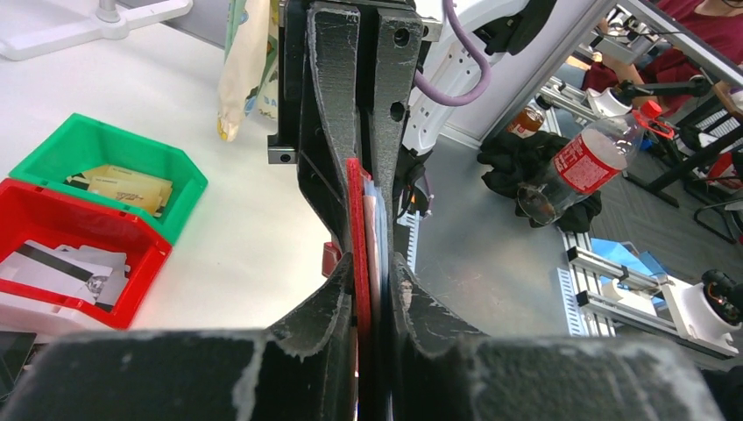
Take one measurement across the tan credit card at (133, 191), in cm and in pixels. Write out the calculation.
Actual size ≈ 9.2 cm
Endpoints: (95, 177), (160, 201)
Size in pixels = sqrt((160 - 95)^2 + (201 - 177)^2) = 69 px
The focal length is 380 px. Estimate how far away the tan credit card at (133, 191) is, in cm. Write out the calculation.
Distance = focal length * actual size / size in pixels = 380 * 9.2 / 69 = 50.7 cm
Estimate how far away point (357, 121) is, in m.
0.176
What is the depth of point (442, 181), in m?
0.833
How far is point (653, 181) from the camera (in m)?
3.383
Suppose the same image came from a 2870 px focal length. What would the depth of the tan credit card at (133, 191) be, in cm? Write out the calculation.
Distance = focal length * actual size / size in pixels = 2870 * 9.2 / 69 = 382.7 cm
